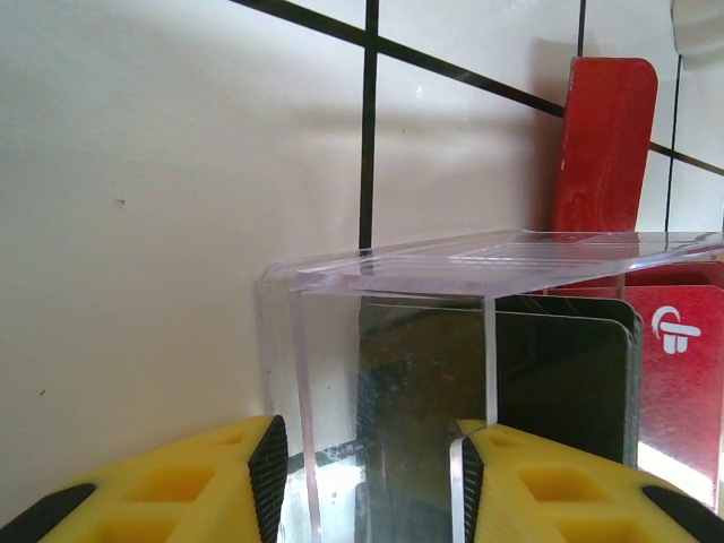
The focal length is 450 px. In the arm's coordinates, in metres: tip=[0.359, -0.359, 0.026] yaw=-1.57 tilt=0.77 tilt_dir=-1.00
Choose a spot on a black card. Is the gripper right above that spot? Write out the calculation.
Black card: pixel (566, 385)
Spot straight below the gripper: (322, 413)
Gap right in the image ≈ 0.021 m
Gap up in the image ≈ 0.015 m
Image right, in the arm's axes = (cos(yaw), sin(yaw)) = (cos(-1.57), sin(-1.57)) = (0.001, -1.000)
Image up, in the arm's axes = (-sin(yaw), cos(yaw)) = (1.000, 0.001)
Move = gap right × image right + gap up × image up = 0.021 × (0.001, -1.000) + 0.015 × (1.000, 0.001) = (0.015, -0.021) m
Goal = tip + move = (0.359, -0.359) + (0.015, -0.021) = (0.374, -0.380) m
Length of the move = √(0.015² + (-0.021)²) = 0.026 m
Lined up (within 0.02 m)? 0.026 ≥ 0.02, so no
